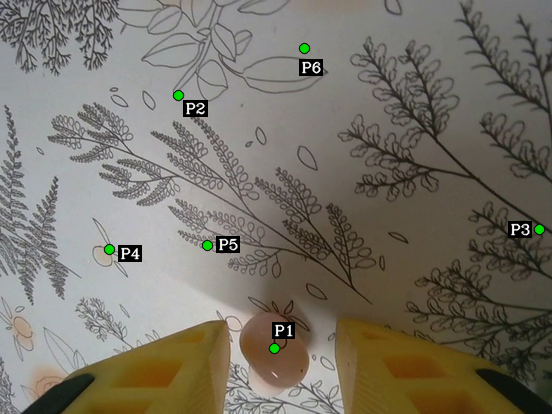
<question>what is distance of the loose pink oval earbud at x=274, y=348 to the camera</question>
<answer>about 9.3 centimeters</answer>
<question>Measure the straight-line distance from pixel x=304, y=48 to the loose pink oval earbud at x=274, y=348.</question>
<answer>about 7.8 centimeters</answer>
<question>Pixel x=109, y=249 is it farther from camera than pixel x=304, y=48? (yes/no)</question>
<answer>yes</answer>
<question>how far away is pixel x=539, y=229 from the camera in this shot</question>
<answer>about 7.2 centimeters</answer>
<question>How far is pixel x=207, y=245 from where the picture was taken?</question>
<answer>about 10.1 centimeters</answer>
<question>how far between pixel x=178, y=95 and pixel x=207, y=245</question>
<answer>about 4.3 centimeters</answer>
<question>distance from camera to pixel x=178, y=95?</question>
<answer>about 9.0 centimeters</answer>
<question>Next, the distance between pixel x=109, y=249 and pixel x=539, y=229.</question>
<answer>about 12.2 centimeters</answer>
